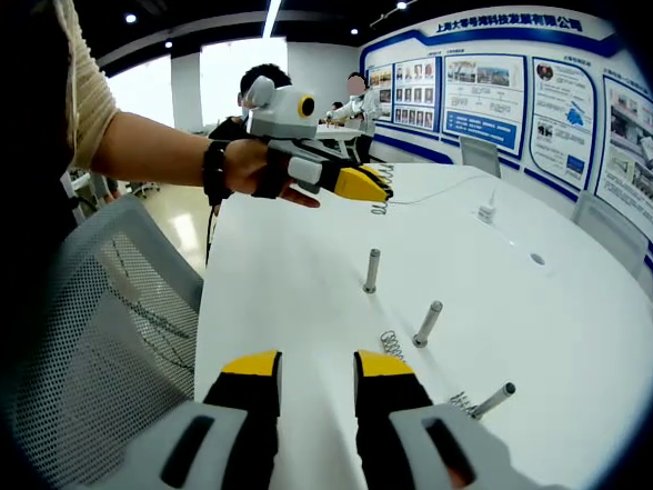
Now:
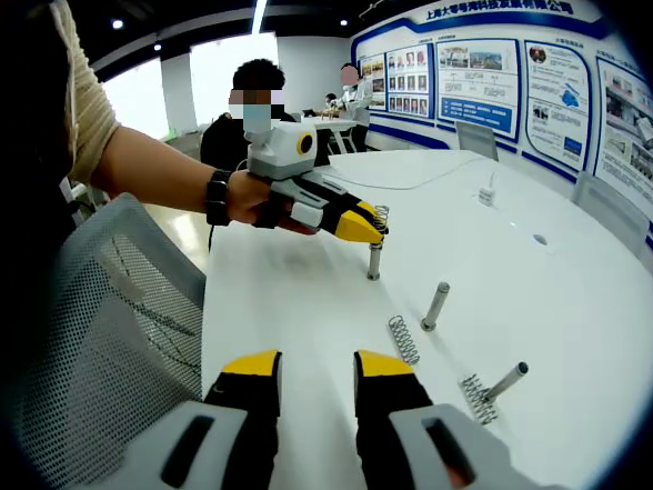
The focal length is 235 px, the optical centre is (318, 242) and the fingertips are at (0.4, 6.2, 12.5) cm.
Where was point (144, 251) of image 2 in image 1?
[144, 252]
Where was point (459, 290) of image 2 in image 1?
[452, 308]
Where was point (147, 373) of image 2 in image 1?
[140, 373]
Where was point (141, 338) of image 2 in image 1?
[137, 338]
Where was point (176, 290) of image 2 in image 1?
[173, 293]
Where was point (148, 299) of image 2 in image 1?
[145, 300]
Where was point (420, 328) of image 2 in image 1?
[411, 344]
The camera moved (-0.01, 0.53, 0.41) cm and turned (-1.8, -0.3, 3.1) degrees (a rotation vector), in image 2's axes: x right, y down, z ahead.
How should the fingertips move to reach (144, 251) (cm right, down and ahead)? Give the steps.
In image 1: (144, 252)
Lens distortion: too large to triangulate
Estimated depth: about 23.0 cm
Right of the camera: about -21.3 cm
Down from the camera: about 1.1 cm
Offset = (right, down, depth) - fingertips = (-21.3, 1.1, 23.0) - (0.4, 6.2, 12.5) = (-21.7, -5.1, 10.5) cm
Would the fingertips close on that exact spot? no
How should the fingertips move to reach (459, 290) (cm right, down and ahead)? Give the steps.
In image 1: (452, 308)
Lens distortion: too large to triangulate
Estimated depth: about 24.8 cm
Right of the camera: about 17.4 cm
Down from the camera: about 5.9 cm
Offset = (right, down, depth) - fingertips = (17.4, 5.9, 24.8) - (0.4, 6.2, 12.5) = (17.0, -0.3, 12.3) cm
Would the fingertips close on that exact spot? no
